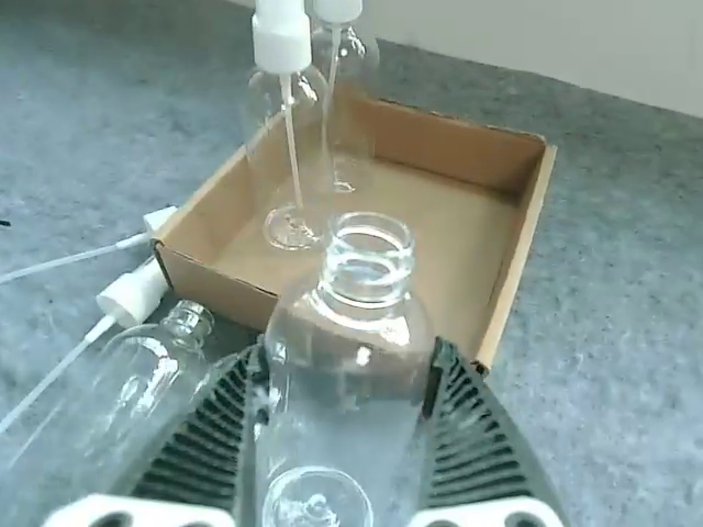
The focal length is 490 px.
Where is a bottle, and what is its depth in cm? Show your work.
Position in the image: (349, 337)
Edge pixels: (268, 366), (427, 375)
Apparent size = sqrt((427 - 268)**2 + (375 - 366)**2) = 159 px
Real size ~ 3.8 cm
Distance from the camera = focal length * real size / apparent size = 490 * 3.8 / 159 = 11.7 cm
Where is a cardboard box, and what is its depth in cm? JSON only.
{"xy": [465, 181], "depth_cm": 31.1}
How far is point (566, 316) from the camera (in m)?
0.249
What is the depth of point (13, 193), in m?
0.297
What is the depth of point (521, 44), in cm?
39.6
